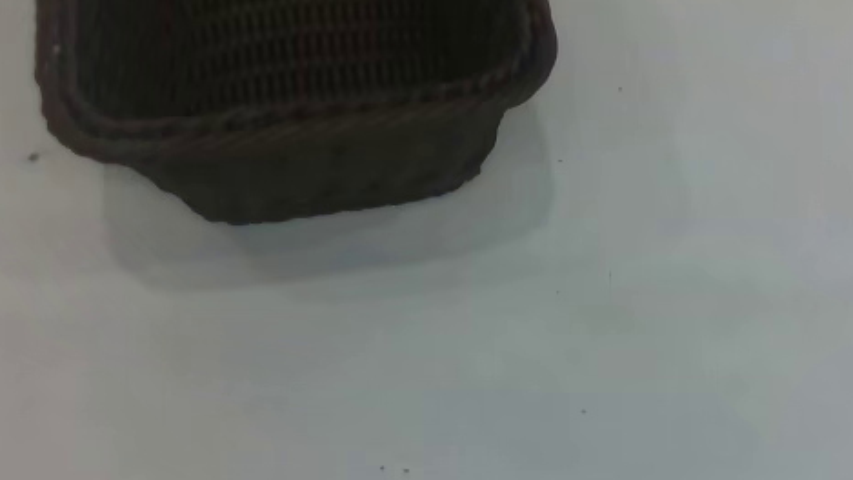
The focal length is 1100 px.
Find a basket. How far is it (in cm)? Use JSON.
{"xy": [291, 42], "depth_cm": 55.6}
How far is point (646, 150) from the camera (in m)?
0.550
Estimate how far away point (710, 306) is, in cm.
50.5
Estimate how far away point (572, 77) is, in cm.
57.1
